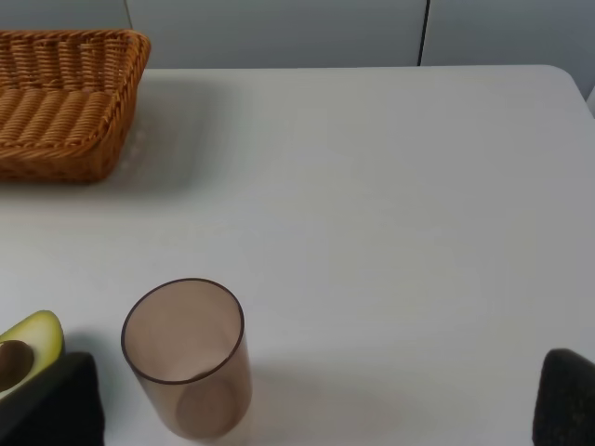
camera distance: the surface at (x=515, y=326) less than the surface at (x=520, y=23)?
Yes
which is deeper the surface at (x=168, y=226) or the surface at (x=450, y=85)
The surface at (x=450, y=85)
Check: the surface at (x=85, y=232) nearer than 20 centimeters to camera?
No
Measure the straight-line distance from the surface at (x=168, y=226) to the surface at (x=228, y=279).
8.2 centimeters
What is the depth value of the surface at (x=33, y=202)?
52.0 centimeters
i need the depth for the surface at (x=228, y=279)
45.6 centimeters
